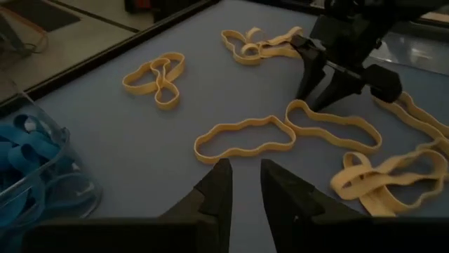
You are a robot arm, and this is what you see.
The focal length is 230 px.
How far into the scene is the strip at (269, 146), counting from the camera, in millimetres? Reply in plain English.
Looking through the camera, the strip at (269, 146) is about 338 mm away.

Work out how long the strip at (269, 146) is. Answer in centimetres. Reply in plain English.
The span of the strip at (269, 146) along its longest direction is 15.5 cm.

